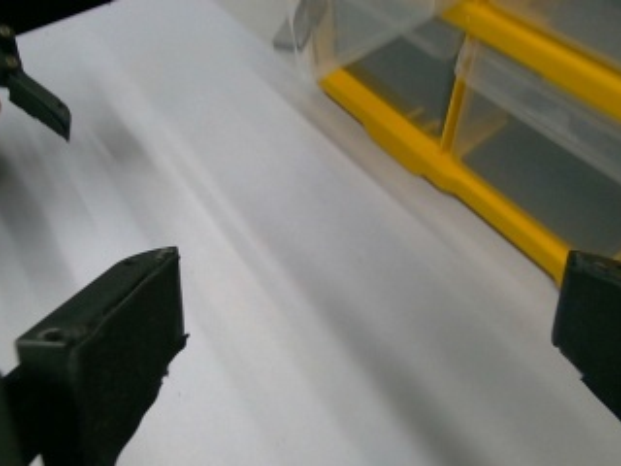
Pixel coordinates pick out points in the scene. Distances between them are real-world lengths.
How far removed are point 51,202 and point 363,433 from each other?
26.5cm

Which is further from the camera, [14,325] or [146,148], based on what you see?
[146,148]

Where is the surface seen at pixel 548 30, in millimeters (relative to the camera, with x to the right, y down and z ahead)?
(99, -85, 172)

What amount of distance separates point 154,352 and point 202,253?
0.200 m

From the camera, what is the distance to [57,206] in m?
0.306

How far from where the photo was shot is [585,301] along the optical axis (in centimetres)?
8.0

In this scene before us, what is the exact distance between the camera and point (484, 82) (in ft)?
0.649

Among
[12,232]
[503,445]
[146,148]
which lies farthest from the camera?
[146,148]

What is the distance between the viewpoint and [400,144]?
28.6 centimetres

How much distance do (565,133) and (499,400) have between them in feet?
0.439

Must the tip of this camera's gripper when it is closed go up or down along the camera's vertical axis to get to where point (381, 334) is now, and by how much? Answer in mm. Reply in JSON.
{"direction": "down", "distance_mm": 51}

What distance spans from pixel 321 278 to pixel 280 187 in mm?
78

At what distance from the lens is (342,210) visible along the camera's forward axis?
28.3cm

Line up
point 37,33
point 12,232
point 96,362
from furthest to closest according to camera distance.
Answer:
point 37,33
point 12,232
point 96,362

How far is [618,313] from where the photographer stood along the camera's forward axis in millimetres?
73

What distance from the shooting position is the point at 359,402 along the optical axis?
21.6 cm

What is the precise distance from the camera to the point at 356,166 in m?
0.305

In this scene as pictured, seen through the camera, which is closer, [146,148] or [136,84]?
[146,148]

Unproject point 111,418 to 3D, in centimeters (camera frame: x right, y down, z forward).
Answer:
(-3.1, 2.9, 6.6)

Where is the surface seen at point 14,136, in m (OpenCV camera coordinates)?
(-0.241, -0.079, 0.351)

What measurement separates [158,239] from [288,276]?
9.3 cm

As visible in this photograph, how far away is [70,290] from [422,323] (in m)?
0.215

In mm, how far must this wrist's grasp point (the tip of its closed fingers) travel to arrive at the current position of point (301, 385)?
135

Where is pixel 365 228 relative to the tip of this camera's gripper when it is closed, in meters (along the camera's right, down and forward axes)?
(0.023, -0.010, 0.163)

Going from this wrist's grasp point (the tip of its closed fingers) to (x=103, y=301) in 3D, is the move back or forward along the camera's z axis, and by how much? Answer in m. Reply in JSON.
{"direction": "back", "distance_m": 0.044}

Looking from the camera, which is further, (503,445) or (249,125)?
(249,125)

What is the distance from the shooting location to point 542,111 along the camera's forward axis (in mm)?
181
